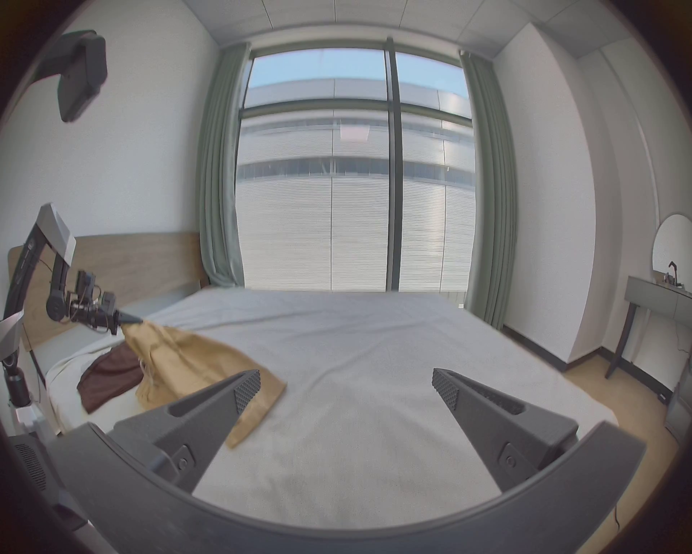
Is the separation between pixel (206,246) and the camera under 2 m?
=> yes
Any idea how far pixel (361,269) is from pixel (218,236)?
=> 1.23 m
Pixel (361,269) — depth?
=> 1.59 m
